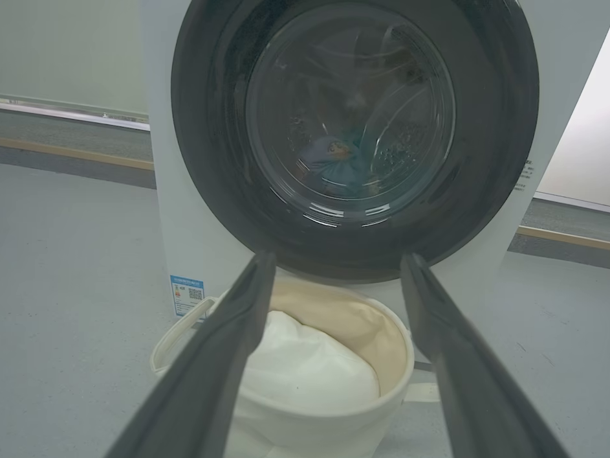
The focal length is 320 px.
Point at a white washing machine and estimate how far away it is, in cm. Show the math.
Pixel: (286, 173)
Edges: (154, 160), (548, 160)
Span in pixels = 548 - 154 = 394 px
True span: about 59.5 cm
Depth = focal length * true span / span in pixels = 320 * 59.5 / 394 = 48.3 cm
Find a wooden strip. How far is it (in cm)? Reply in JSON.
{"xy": [24, 146], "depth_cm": 121.3}
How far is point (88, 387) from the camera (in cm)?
54.7
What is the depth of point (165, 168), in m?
0.50
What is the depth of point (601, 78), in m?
1.19
